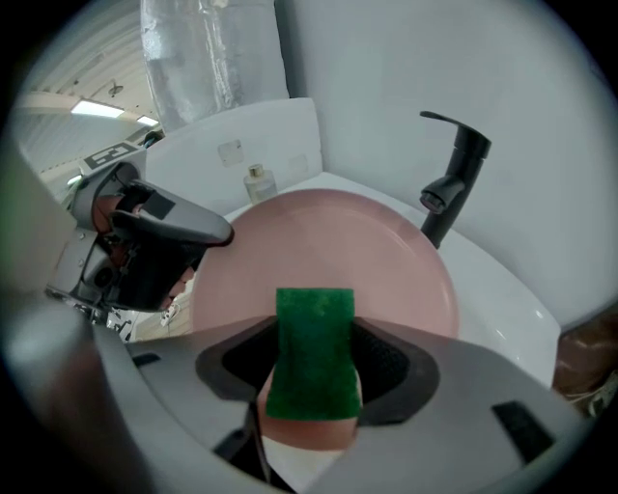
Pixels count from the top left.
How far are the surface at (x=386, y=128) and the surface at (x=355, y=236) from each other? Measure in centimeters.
Roughly 26.9 centimeters.
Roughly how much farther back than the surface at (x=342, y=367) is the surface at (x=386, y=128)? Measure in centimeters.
About 15.5 centimeters further away.
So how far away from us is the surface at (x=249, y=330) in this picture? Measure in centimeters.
It's about 7.1 centimeters away.
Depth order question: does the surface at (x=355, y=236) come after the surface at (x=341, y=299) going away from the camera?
Yes.
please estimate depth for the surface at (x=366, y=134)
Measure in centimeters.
The surface at (x=366, y=134) sits about 28.4 centimeters away.
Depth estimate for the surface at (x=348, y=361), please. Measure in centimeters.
Around 8.7 centimeters.
